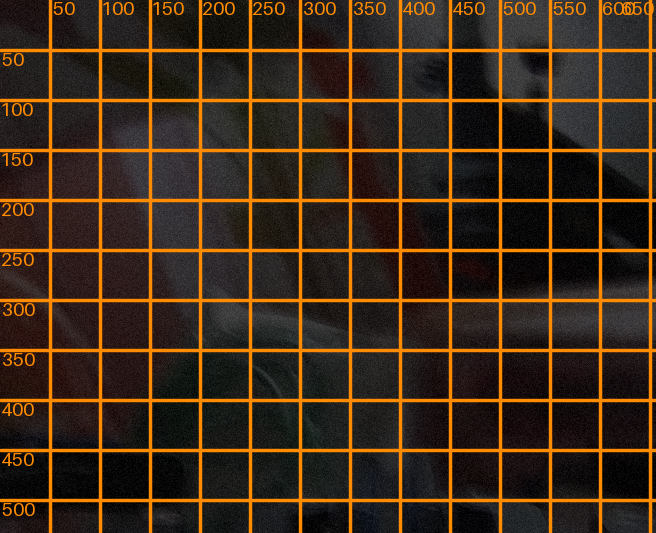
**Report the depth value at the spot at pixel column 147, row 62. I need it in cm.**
Around 61.5 centimeters

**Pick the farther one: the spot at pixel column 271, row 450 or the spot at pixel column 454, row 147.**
The spot at pixel column 454, row 147

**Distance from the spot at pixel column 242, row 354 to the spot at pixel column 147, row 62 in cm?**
Around 48.7 centimeters

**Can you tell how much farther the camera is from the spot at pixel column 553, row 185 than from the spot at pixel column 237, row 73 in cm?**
Around 18.1 centimeters

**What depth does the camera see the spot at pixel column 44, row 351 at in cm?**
Around 53.1 centimeters

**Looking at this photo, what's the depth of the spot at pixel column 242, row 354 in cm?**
Around 21.2 centimeters

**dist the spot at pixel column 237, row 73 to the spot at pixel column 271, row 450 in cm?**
Around 57.3 centimeters

